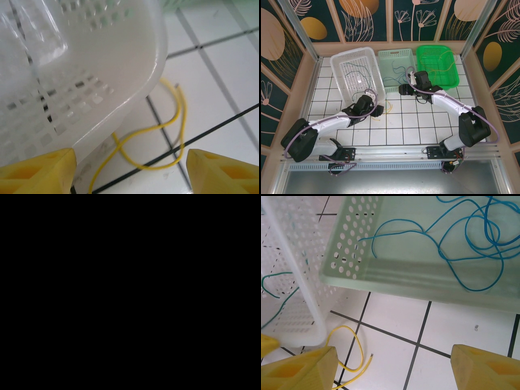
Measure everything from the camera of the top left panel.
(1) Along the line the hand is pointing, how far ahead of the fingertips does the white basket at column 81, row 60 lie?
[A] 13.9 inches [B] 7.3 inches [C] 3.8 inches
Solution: [C] 3.8 inches
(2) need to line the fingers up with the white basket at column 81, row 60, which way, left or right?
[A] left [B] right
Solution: [A] left
